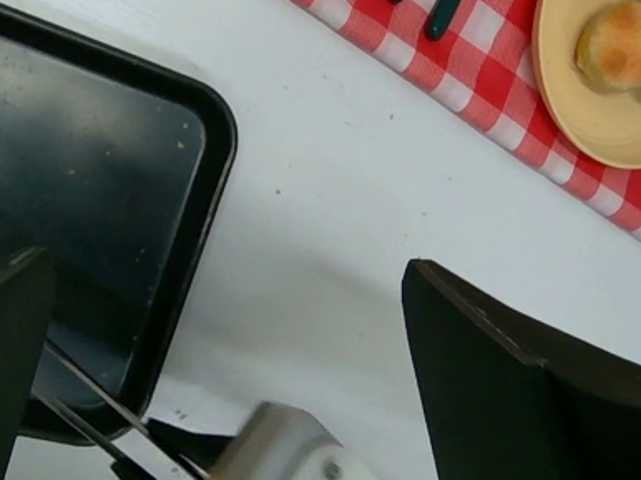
fingertips—the bread seen at x=618, y=50 distance?
roughly 442 millimeters

Which way must you shift to be aligned with the tray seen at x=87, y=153: left or right?
left

Ignoring left-right and up-down, how far ahead of the fingers along the gripper's axis is the tray?
roughly 196 millimeters

